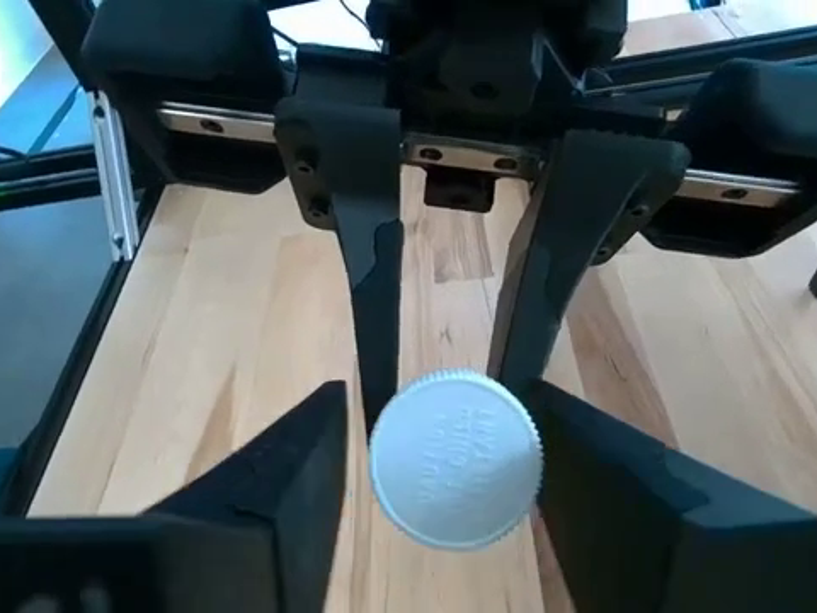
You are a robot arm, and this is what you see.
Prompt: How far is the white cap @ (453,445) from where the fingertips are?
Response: ~1.5 cm

